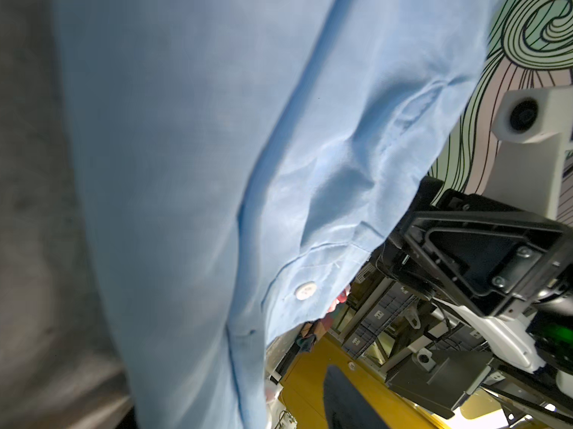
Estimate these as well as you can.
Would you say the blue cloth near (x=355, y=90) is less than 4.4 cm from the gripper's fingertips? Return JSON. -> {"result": false}
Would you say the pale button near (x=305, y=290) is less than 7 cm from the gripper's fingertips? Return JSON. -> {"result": true}
